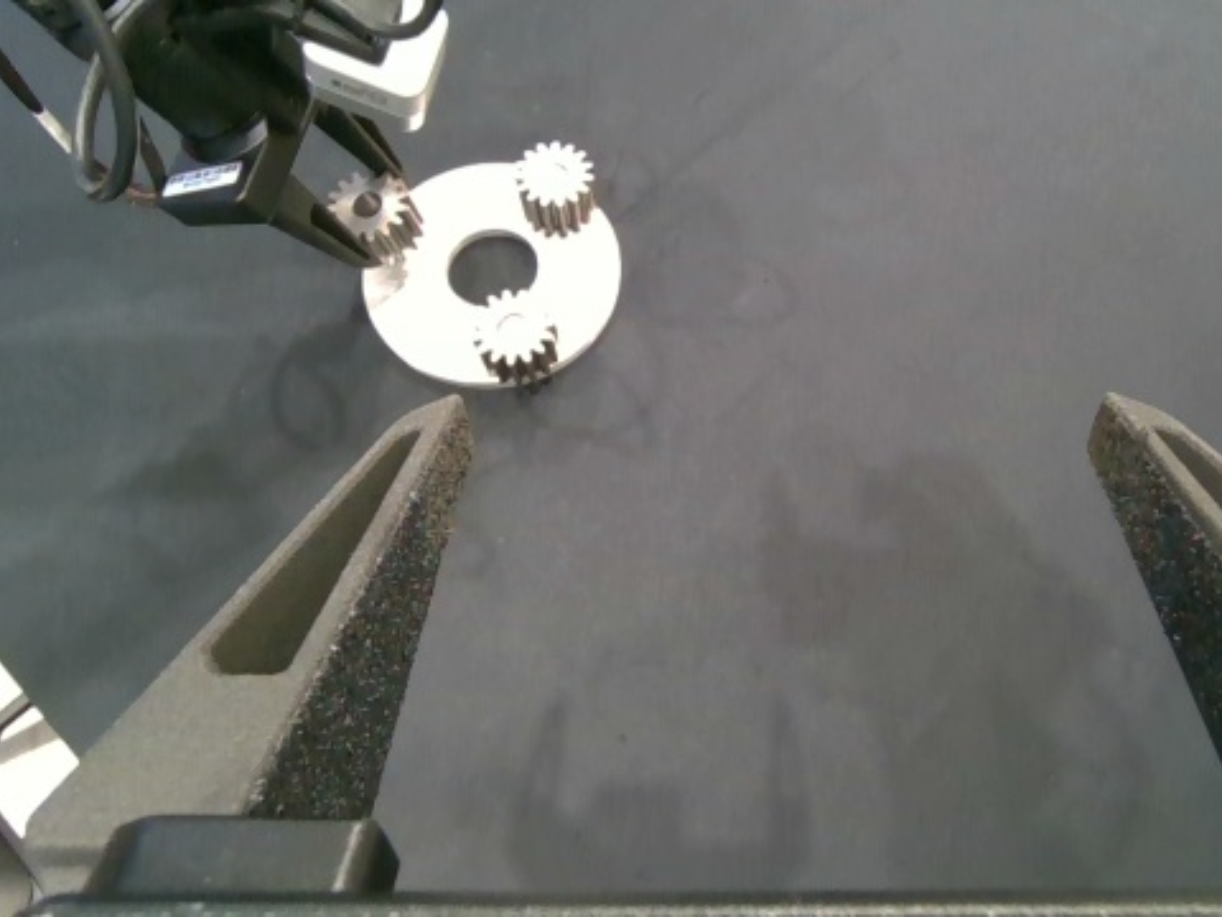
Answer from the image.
**Teleop here, how wide is the ridged silver gear located at 515,340 so I can set the jaws, in inches? Just the number.**
1.8

**How far off is the white disc from whoever took this picture, in inches? Just the number.**
18.2

**Estimate how far from the lens the ridged silver gear located at 515,340 is. Give it in inches. Just the number.**
16.0

